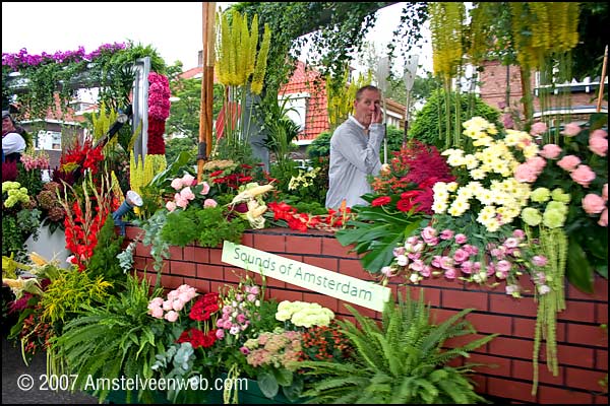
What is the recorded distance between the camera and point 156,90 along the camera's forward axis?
5.98m

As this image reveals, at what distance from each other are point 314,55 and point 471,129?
8.41ft

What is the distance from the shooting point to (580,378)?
7.29 feet

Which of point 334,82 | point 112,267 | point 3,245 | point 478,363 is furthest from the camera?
point 334,82

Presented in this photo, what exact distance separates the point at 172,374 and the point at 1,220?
8.56 feet

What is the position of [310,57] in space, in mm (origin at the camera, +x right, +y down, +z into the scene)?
(49, -1286, 4793)

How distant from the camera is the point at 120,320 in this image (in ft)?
10.2

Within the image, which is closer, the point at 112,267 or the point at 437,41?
the point at 437,41

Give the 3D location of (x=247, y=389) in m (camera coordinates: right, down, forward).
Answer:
(-0.29, 0.93, 2.71)

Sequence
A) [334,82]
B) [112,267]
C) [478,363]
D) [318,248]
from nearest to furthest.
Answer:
1. [478,363]
2. [318,248]
3. [112,267]
4. [334,82]

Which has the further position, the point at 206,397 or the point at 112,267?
the point at 112,267

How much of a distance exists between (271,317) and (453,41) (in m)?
1.66

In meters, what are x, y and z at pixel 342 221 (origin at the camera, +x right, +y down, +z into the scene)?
(0.21, 0.10, 3.03)

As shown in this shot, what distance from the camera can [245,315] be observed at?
2891 millimetres

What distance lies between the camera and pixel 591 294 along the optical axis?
85.6 inches

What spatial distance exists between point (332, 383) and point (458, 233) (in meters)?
0.87

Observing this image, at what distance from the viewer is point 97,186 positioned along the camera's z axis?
5078 millimetres

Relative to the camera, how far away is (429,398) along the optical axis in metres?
2.12

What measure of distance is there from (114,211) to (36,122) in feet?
17.6

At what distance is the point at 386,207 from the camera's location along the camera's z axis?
2.87 metres

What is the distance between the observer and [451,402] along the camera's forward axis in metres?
2.20

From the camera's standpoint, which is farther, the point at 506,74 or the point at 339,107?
the point at 339,107

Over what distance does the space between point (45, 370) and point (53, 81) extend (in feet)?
15.3
